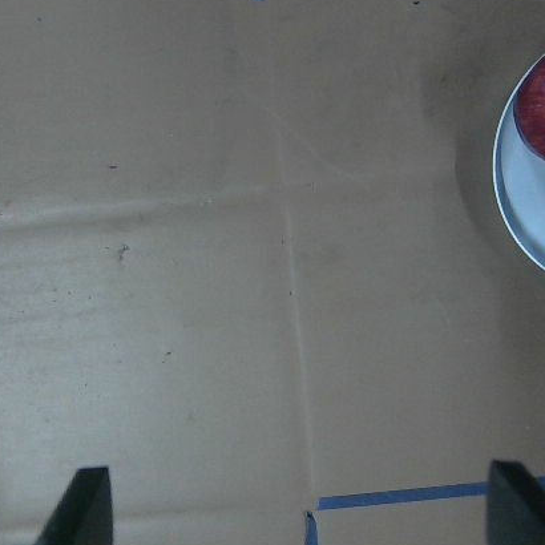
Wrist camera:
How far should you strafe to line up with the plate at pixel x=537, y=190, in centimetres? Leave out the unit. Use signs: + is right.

+18.7

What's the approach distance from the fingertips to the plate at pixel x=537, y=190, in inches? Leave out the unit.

11.2

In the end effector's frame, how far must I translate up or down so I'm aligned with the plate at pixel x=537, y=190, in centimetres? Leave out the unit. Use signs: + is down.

-7.7

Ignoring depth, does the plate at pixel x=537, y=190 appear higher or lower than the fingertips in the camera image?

higher

